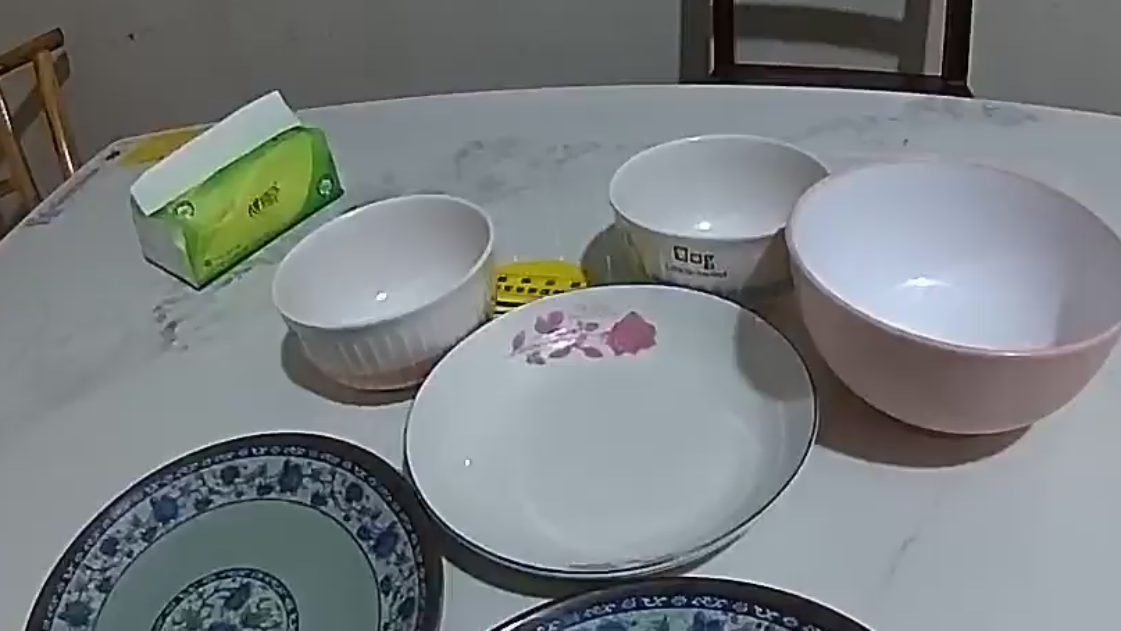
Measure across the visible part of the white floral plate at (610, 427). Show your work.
Real span ≈ 17.0 cm
Edge pixels: (407, 430), (814, 430)
Apparent span = 814 - 407 = 407 px
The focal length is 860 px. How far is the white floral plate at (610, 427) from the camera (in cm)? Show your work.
Depth = focal length · real span / apparent span = 860 · 17.0 / 407 = 35.9 cm
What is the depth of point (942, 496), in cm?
33.8
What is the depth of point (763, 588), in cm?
28.7
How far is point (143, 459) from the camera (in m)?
0.40
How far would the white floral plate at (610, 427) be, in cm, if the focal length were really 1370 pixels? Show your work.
Depth = focal length · real span / apparent span = 1370 · 17.0 / 407 = 57.2 cm
